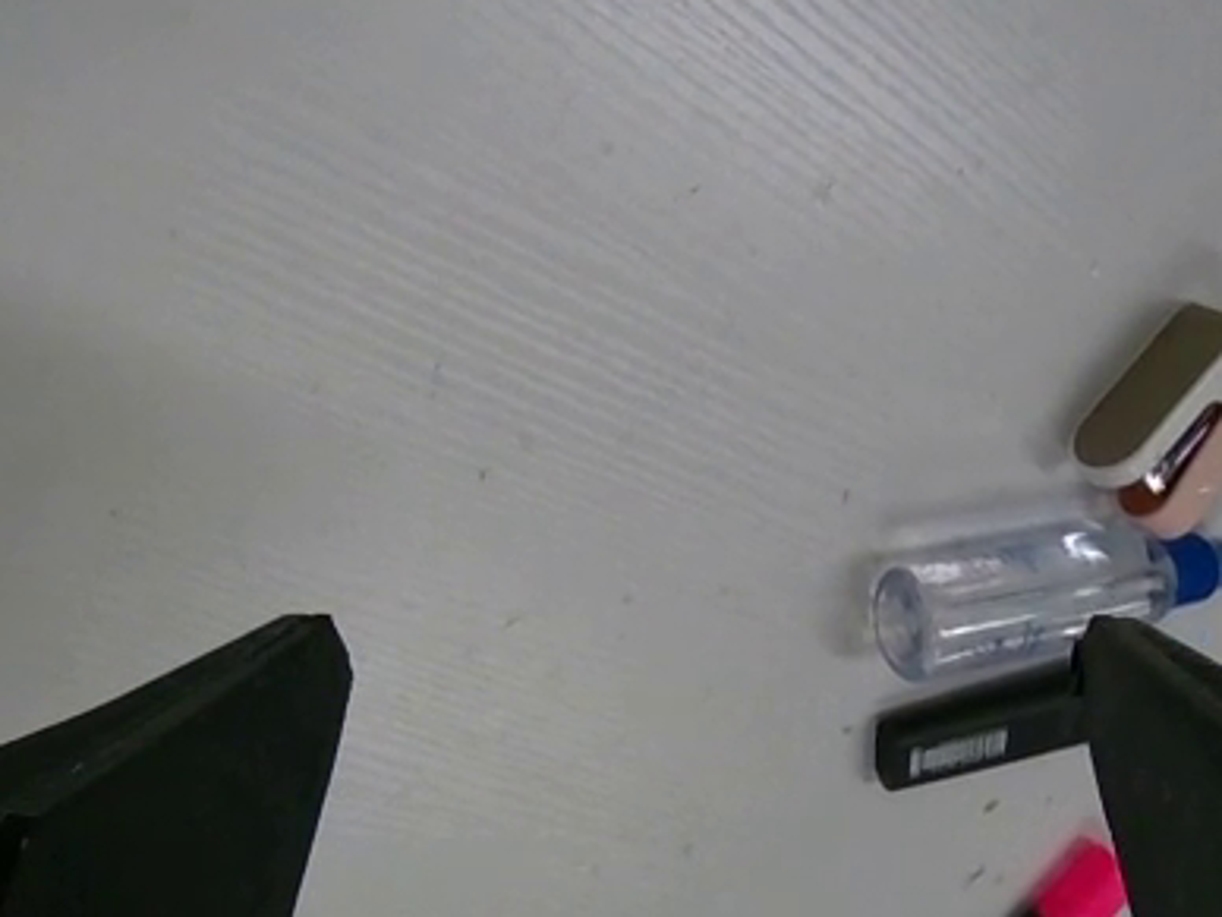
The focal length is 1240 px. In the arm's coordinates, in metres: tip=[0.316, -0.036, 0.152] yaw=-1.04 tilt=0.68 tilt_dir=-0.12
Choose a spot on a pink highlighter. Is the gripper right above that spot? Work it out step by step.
Pink highlighter: at (1081, 896)
Where the gripper would land: (446, 374)
Error right in the image ~ 0.194 m
Error up in the image ~ -0.205 m
Image right, in the arm's axes = (cos(yaw), sin(yaw)) = (cos(-1.04), sin(-1.04)) = (0.506, -0.862)
Image up, in the arm's axes = (-sin(yaw), cos(yaw)) = (0.862, 0.506)
Move = error right * image right + error up * image up = 0.194 * (0.506, -0.862) + (-0.205) * (0.862, 0.506) = (-0.079, -0.271) m
Target = tip + move = (0.316, -0.036) + (-0.079, -0.271) = (0.237, -0.307) m
Distance to move = sqrt((-0.079)**2 + (-0.271)**2) = 0.282 m
Lined up (within 0.02 m)? 0.282 >= 0.02, so no
